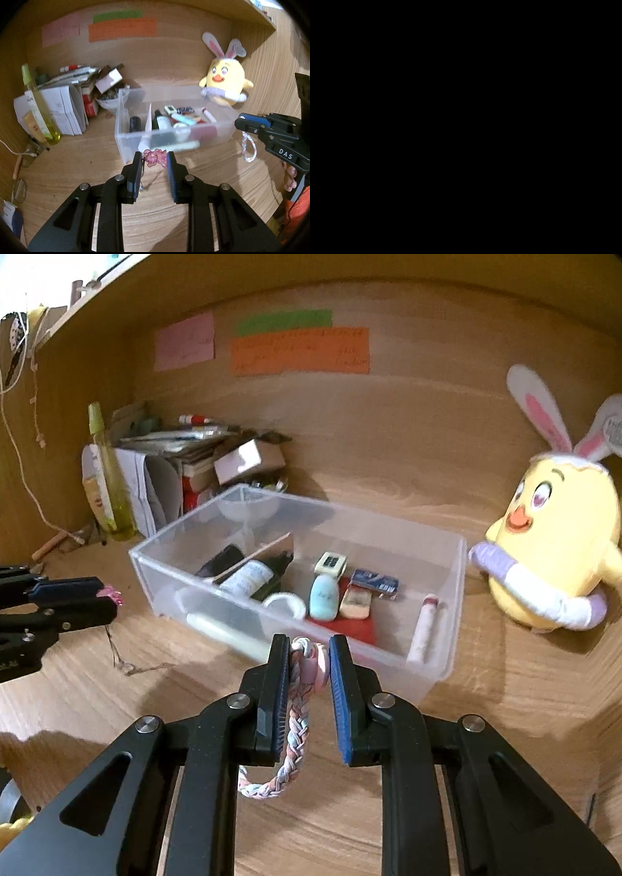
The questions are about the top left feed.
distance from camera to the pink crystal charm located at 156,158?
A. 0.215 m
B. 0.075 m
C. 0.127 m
C
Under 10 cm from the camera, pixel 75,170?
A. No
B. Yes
A
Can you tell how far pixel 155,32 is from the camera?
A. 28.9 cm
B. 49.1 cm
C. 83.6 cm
A
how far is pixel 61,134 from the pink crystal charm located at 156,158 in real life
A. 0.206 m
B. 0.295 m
B
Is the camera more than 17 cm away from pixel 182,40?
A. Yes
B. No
A
